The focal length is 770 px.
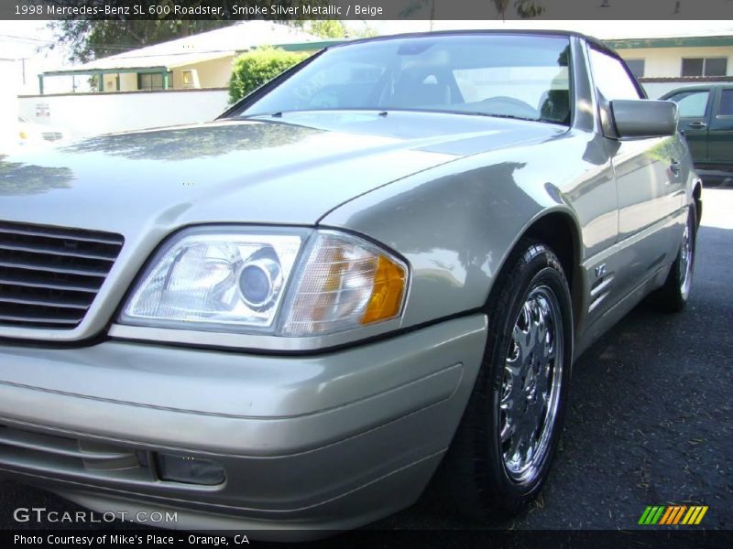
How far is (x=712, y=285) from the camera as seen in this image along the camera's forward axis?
525 centimetres

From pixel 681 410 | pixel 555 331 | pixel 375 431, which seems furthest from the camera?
pixel 681 410

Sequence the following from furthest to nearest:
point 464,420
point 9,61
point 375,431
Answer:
1. point 9,61
2. point 464,420
3. point 375,431

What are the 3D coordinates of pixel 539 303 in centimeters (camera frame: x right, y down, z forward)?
(51, 9, 230)

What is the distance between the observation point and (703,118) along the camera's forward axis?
1340 centimetres

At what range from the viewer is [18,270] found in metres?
1.73

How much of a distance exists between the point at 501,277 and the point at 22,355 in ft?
3.78

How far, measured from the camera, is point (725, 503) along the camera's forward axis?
231 centimetres

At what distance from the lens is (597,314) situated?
286 centimetres

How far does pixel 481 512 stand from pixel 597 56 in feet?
7.32

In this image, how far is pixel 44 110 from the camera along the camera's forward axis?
25.0 m

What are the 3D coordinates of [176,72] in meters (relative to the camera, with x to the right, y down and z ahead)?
(-7.88, -8.37, 32.03)

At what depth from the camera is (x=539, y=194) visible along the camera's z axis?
221 cm

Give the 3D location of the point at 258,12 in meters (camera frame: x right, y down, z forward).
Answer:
(-5.34, -13.01, 38.31)

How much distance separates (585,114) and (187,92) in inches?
793

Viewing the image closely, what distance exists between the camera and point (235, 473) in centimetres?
150

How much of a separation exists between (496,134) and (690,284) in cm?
275

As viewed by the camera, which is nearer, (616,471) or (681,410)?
(616,471)

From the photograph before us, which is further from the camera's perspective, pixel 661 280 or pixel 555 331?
pixel 661 280

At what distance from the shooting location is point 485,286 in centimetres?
188

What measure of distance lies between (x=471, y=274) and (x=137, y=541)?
1.13 metres

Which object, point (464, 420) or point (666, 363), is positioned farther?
point (666, 363)

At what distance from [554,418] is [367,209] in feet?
3.79
